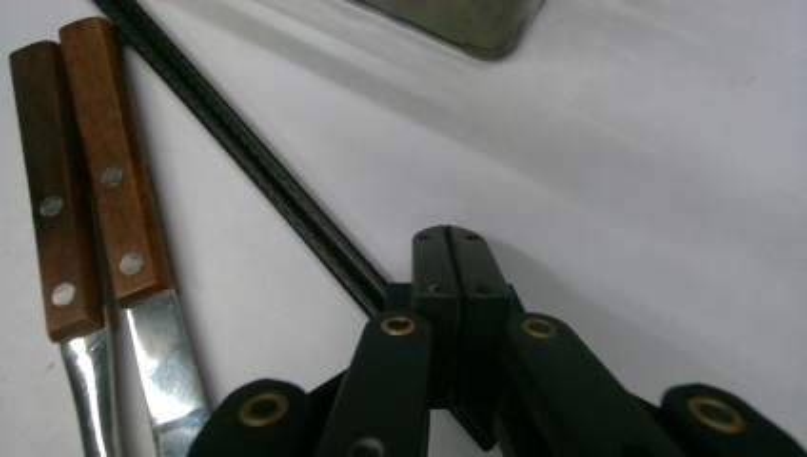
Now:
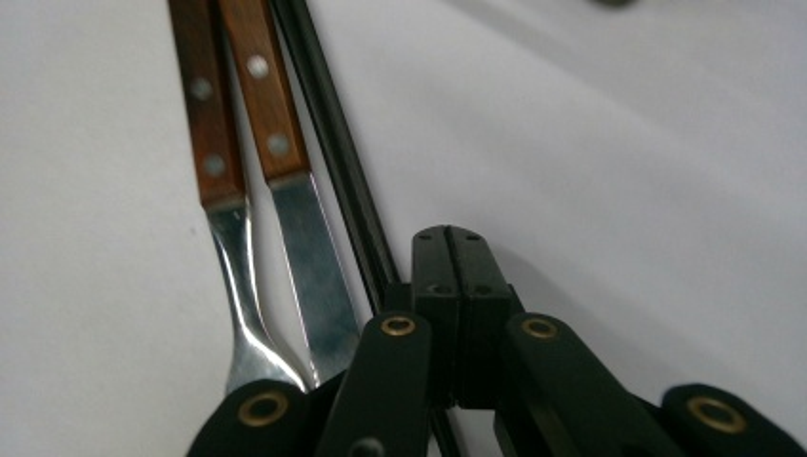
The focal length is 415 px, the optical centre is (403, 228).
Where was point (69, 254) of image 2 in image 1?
out of view
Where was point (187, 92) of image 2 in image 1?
[36, 212]
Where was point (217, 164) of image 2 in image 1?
[68, 293]
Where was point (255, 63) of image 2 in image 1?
[110, 173]
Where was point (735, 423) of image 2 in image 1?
on the gripper
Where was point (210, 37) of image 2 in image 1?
[62, 148]
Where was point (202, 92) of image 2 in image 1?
[52, 212]
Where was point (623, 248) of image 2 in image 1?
hidden
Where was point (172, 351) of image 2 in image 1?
out of view
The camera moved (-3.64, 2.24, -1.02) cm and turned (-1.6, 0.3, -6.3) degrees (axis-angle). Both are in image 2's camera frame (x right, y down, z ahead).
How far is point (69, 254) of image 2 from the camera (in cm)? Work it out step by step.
Match in image 1: out of view, so can't triangulate
Estimated depth ≈ 11.8 cm
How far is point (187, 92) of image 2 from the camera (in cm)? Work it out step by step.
Match in image 1: (36, 212)
Lens distortion: small
With the camera's turn undone = (36, 212) rotated by (1.6, -0.3, 6.3) degrees = (36, 160)
Parallax in x = 36 − 187 = -151 px
Pixels from centre = 36 − 403 = -367 px
Depth = (focal length × move right − pixels from centre × move ahead) ÷ parallax = (415 × (-3.64) − (-367) × (-1.02)) ÷ (-151) = (-1510.6 − 374.34) ÷ (-151) = -1884.94 ÷ (-151) = 12.5 cm
